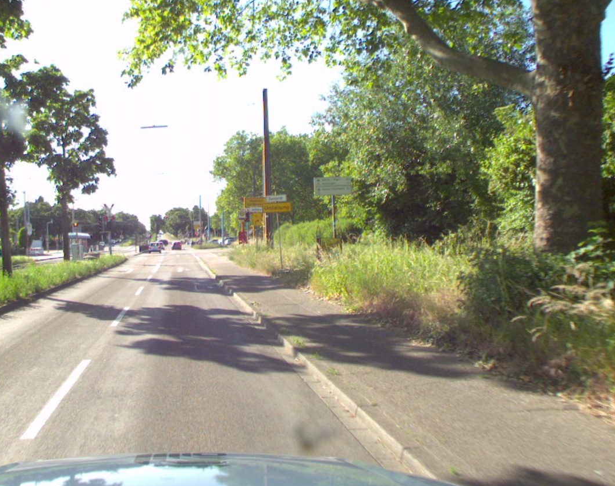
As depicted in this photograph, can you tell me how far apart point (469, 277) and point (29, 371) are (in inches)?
226

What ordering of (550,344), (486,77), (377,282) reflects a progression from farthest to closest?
(377,282)
(486,77)
(550,344)

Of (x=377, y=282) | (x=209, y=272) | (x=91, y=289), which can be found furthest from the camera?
(x=209, y=272)

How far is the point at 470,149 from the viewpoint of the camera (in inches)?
782

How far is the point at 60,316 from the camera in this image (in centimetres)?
1106

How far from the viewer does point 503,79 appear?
817 cm

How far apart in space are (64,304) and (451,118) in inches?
549

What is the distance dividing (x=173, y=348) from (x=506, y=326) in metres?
4.20

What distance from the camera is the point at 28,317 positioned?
10.9 meters

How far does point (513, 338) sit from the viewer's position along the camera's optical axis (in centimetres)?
666

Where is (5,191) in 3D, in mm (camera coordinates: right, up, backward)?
(-9565, 1609, -16224)

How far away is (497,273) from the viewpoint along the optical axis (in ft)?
24.2

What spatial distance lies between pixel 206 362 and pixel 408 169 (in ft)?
60.5

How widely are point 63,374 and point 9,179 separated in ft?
40.5

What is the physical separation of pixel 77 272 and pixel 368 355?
17.9m

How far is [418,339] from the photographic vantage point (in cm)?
804

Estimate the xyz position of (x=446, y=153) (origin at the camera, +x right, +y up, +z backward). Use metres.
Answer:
(4.45, 3.03, -21.08)

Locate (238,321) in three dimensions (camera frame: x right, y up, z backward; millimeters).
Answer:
(-1384, -1474, -10728)

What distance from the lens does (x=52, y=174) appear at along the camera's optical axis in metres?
24.1

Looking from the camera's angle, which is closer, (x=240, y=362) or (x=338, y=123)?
(x=240, y=362)

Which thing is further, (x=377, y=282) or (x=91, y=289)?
(x=91, y=289)

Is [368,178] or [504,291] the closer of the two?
[504,291]

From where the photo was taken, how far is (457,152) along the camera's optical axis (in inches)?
796
